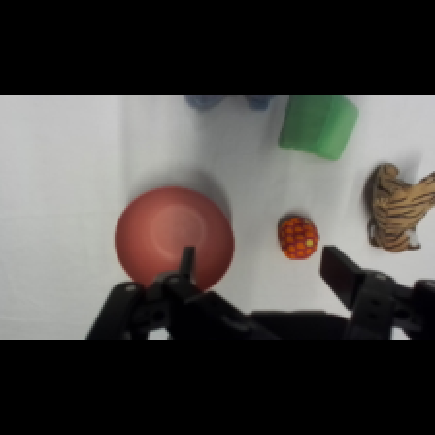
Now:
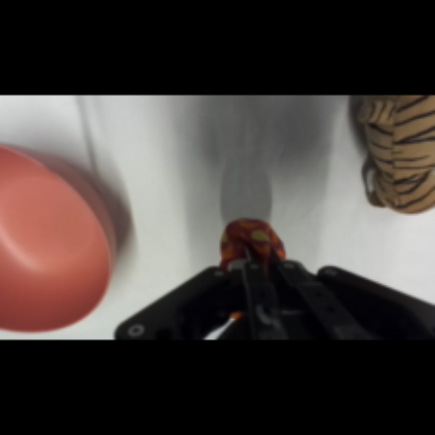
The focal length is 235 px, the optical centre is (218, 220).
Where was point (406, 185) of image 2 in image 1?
[391, 237]
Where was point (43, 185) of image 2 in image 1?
[187, 210]
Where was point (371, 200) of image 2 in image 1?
[371, 242]
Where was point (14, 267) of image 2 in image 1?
[153, 256]
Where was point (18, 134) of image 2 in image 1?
[184, 181]
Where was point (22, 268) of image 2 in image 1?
[157, 258]
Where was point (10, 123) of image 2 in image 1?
[182, 175]
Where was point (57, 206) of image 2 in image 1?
[190, 223]
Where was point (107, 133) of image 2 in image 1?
[233, 187]
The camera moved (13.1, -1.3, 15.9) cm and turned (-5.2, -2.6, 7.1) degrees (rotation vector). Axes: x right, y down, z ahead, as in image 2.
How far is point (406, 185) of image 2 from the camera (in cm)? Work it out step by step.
Same point in image 1: (391, 237)
Lens distortion: small
Without the rotation = (391, 237) rotated by (5.2, 2.6, -7.1) degrees = (408, 193)
Shift in y = 193 − 185 = 8 px, too small to triangulate
Depth by eye ≈ 18.5 cm
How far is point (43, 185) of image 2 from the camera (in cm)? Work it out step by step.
Same point in image 1: (187, 210)
Lens distortion: small
Without the rotation = (187, 210) rotated by (5.2, 2.6, -7.1) degrees = (195, 192)
Shift in x = 195 − 43 = 152 px
Pixels from centre = 195 − 218 = -23 px
Depth = (focal length × move right − pixels from centre × move ahead) ÷ shift = (235 × 13.1 − (-23) × 15.9) ÷ 152 = (3078.5 − (-365.7)) ÷ 152 = 3444.2 ÷ 152 = 22.7 cm
